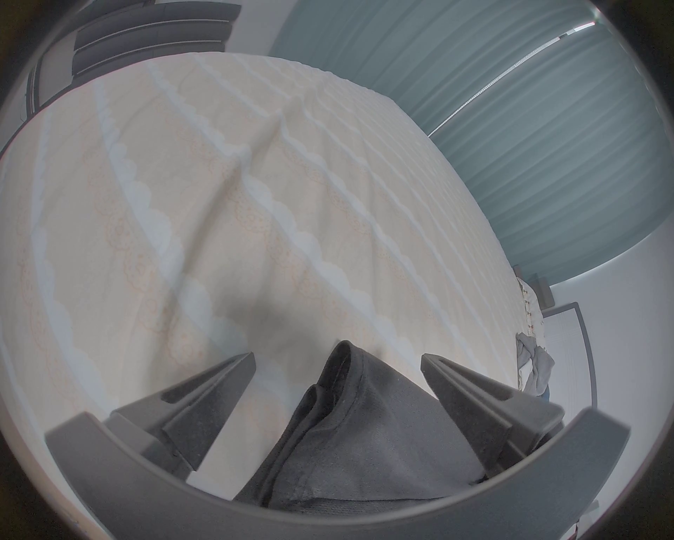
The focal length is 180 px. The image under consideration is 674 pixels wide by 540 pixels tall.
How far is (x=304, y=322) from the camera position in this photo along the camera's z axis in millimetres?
105

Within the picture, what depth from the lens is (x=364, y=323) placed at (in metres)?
0.13

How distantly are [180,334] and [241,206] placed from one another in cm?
8.4

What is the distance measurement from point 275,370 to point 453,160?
1.52m

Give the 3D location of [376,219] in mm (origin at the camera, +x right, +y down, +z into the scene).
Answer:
(43, -53, 182)

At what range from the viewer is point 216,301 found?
8.3 centimetres

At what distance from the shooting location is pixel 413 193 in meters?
0.27

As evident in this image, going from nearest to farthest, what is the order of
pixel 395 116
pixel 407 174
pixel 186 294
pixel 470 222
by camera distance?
pixel 186 294, pixel 407 174, pixel 470 222, pixel 395 116

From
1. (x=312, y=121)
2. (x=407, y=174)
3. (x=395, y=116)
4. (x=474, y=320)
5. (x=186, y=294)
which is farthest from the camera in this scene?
(x=395, y=116)

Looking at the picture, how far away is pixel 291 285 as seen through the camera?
0.359 feet

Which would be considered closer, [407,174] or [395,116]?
[407,174]

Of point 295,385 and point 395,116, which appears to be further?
point 395,116

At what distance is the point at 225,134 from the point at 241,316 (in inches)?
6.03

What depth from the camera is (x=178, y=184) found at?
0.09m

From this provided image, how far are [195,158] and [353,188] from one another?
0.15 metres

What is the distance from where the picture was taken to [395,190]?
9.24 inches

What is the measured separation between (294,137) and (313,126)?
5.3 centimetres

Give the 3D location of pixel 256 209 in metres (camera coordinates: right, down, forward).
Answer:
(-0.054, -0.041, 0.114)

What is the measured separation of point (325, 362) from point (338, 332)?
22mm

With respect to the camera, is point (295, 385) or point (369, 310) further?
point (369, 310)

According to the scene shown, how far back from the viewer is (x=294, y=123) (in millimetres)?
175

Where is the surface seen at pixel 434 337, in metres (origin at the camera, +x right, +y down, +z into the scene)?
(0.104, 0.071, 0.171)

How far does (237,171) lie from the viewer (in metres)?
0.11
